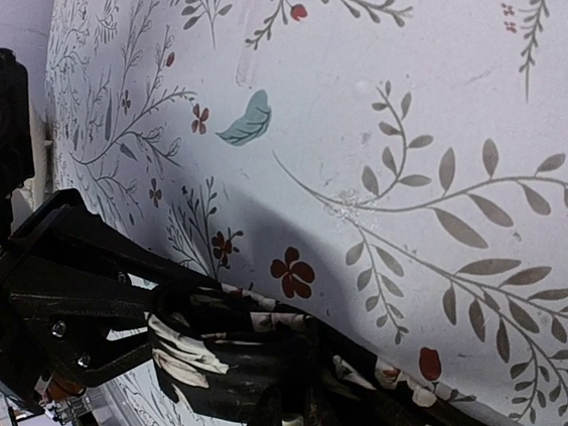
**From where this photo was taken, how far away is the spot at pixel x=349, y=282?
1: 60 cm 2: 9 cm 3: 32 cm 4: 17 cm**
2

**How far from the spot at pixel x=444, y=262 is the spot at pixel x=370, y=226?
1: 2 cm 2: 1 cm**
1

**How much distance separates the camera from the spot at pixel x=293, y=16?
1: 6 cm 2: 9 cm**
2

**What's the distance between the spot at pixel x=293, y=16 and the spot at pixel x=337, y=149?
1: 8 cm 2: 4 cm**
2

**Depth reading at the spot at pixel x=444, y=262?
1: 14 cm 2: 7 cm 3: 10 cm**
2

